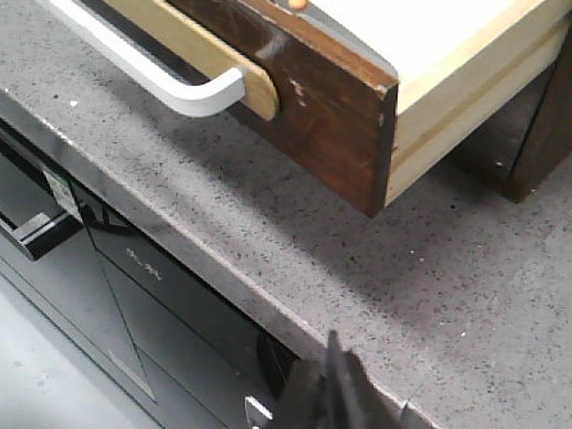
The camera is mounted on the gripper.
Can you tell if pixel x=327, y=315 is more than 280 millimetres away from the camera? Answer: yes
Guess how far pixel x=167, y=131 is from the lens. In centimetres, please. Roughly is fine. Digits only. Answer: 48
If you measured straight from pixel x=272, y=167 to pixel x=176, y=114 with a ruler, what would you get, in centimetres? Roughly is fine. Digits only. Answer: 9
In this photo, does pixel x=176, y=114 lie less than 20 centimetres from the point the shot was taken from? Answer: no
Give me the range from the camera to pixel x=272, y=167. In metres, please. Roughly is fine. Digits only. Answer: 0.45
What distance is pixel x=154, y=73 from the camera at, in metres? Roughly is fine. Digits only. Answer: 0.29
